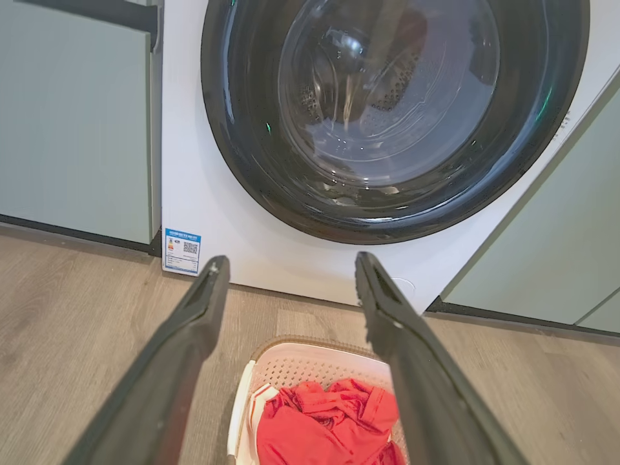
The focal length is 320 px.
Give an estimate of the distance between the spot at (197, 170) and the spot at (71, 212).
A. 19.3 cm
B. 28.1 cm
B
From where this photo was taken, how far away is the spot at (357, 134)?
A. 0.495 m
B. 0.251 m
A
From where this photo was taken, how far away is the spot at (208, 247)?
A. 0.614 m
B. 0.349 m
A
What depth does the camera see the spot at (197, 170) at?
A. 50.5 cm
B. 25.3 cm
A
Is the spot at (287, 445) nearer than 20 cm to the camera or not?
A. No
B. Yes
A
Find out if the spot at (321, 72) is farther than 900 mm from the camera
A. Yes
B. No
B
